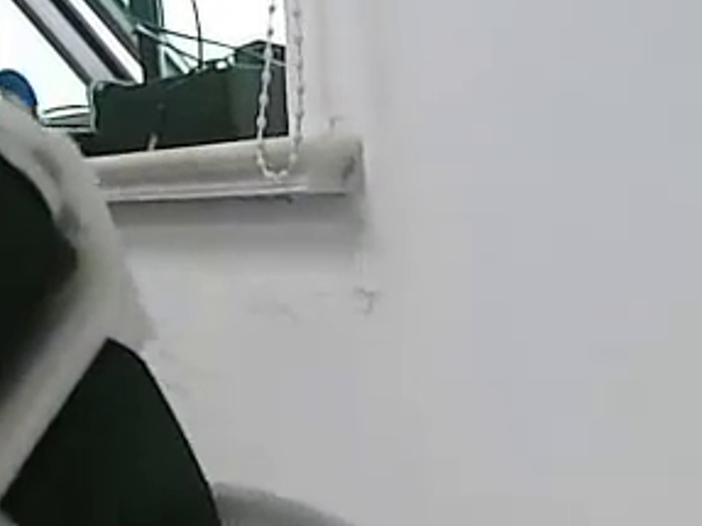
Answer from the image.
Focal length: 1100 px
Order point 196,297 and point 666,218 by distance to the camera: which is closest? point 666,218
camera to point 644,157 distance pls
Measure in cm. roughly 49.7 cm
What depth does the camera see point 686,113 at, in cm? roughly 47.8 cm
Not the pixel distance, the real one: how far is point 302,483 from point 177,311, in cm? roughly 17.2 cm
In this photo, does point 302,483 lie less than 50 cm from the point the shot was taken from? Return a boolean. false
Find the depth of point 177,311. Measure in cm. roughly 82.2 cm
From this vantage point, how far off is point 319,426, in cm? roughly 70.6 cm
